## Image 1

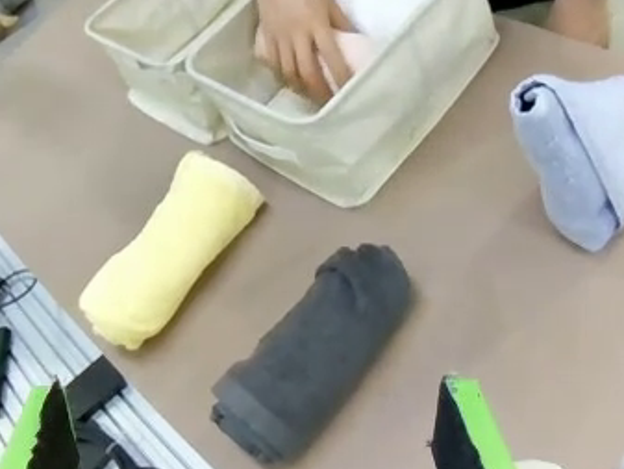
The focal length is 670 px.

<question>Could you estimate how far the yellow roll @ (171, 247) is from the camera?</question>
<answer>0.662 meters.</answer>
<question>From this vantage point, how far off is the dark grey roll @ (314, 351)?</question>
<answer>0.544 meters.</answer>
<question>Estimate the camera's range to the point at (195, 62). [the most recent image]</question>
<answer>0.713 meters.</answer>
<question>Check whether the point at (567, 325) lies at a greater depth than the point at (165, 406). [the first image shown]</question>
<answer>Nope.</answer>
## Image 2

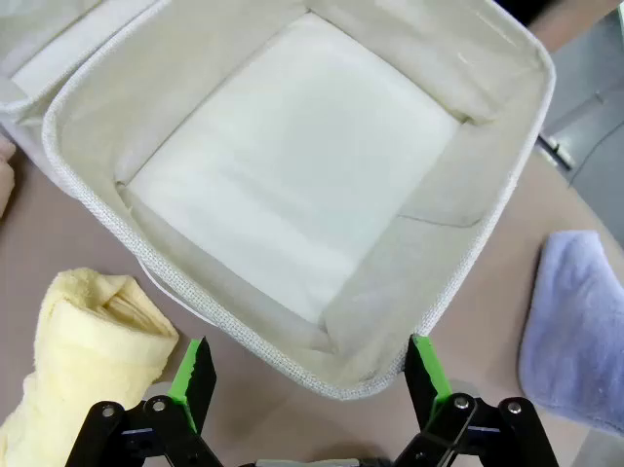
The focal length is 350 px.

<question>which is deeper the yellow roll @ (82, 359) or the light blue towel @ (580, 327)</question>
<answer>The light blue towel.</answer>
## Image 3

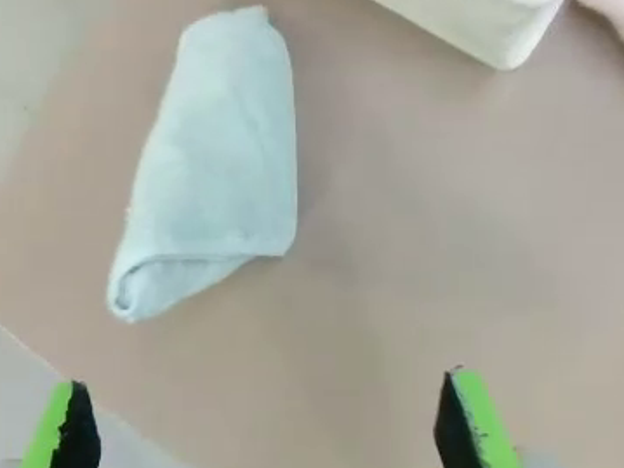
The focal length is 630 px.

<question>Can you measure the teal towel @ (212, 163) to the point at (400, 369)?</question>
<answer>0.224 meters.</answer>
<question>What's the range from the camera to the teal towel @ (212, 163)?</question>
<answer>0.365 meters.</answer>
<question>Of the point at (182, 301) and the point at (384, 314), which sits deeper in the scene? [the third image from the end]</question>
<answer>The point at (182, 301).</answer>
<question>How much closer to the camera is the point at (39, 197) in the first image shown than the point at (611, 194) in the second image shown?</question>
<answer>0.504 meters.</answer>
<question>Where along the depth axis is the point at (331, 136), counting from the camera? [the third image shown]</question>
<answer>0.471 meters.</answer>
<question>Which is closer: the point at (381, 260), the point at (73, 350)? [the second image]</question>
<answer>The point at (73, 350).</answer>
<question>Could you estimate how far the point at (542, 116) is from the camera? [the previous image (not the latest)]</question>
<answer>0.177 meters.</answer>
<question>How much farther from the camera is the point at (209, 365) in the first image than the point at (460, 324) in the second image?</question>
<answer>0.367 meters.</answer>
